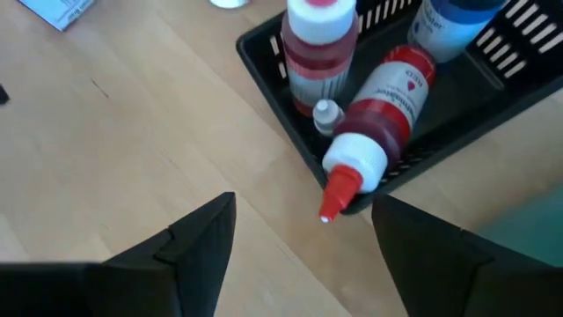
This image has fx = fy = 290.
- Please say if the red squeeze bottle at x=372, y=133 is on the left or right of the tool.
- right
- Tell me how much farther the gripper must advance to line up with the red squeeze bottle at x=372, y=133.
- 1.3 inches
